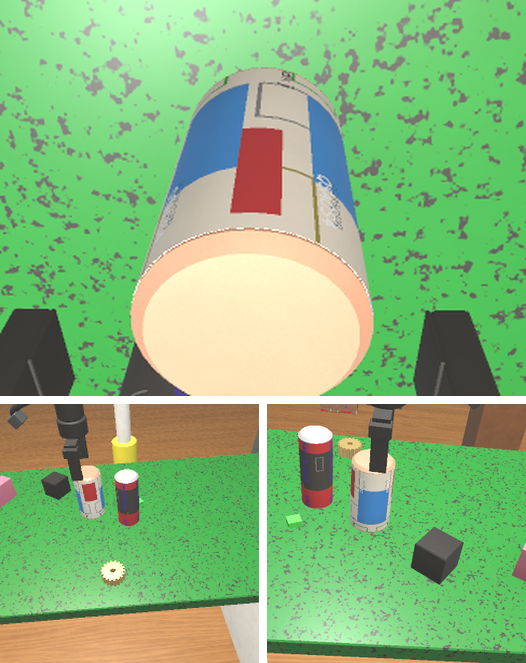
Estimate depth: the can at (256, 251). Use centimetres. A rough figure will do. Answer in a sentence.

It's roughly 14 centimeters from the lens.

Which one is more in the foreground, the spot at pixel (250, 80) or the spot at pixel (242, 319)? Tell me briefly.

the spot at pixel (242, 319)

What's the straight distance from the can at (256, 251) over to the spot at pixel (312, 43)? Use centimetres. A rough figure will do. Tell me briefly.

Around 12 centimeters, point to point.

